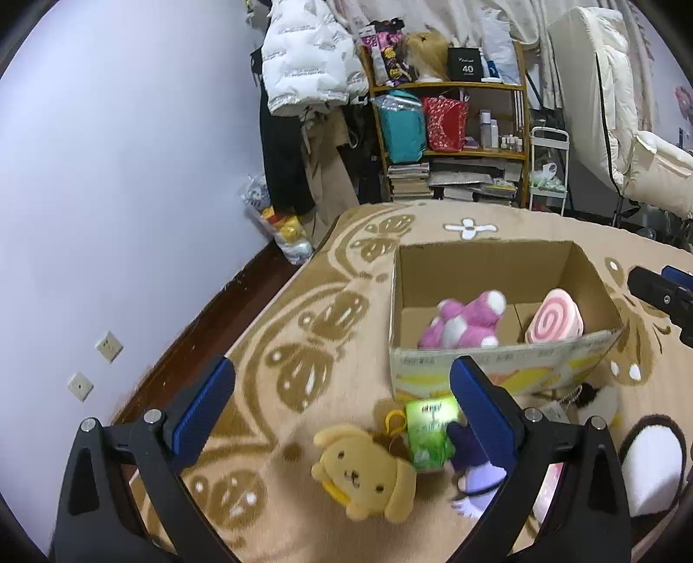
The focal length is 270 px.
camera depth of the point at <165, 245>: 85.7 cm.
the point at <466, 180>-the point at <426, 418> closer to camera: The point at <426, 418>.
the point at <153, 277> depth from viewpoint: 82.6 cm.
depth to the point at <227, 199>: 107.9 cm.
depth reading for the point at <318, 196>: 117.4 cm.
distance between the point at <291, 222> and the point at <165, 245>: 57.2 cm.
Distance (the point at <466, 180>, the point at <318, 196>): 69.2 cm.
